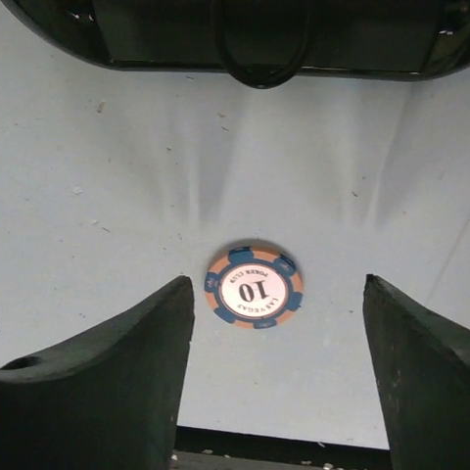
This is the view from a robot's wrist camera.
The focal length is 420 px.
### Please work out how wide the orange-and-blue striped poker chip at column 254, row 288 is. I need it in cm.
~4 centimeters

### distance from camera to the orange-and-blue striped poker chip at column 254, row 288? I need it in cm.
~17 centimeters

